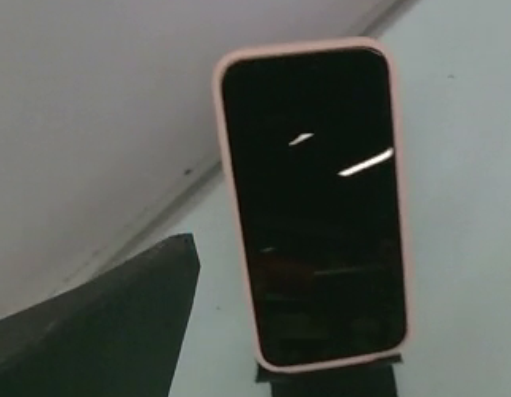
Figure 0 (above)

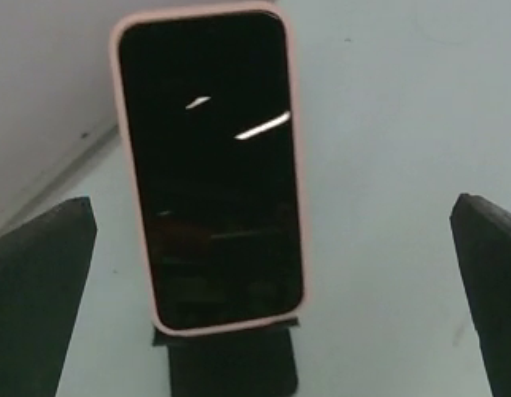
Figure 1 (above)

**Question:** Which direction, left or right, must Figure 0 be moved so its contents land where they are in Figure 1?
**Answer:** left

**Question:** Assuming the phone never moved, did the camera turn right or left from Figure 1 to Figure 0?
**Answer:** left

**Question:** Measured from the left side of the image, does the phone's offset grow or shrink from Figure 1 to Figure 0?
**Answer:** grow

